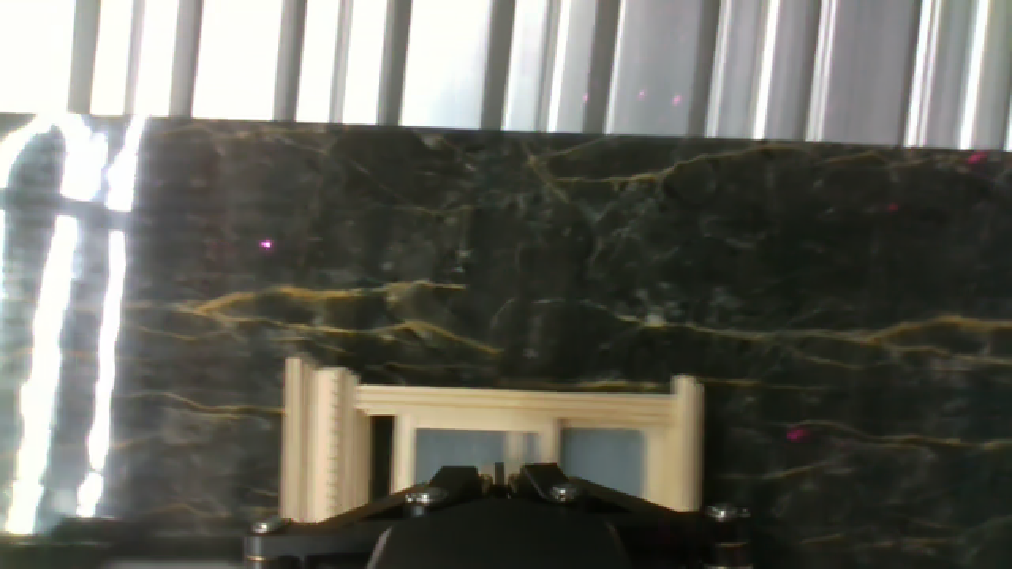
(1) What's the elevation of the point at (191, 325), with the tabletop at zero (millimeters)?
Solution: 0
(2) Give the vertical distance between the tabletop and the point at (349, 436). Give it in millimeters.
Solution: 16
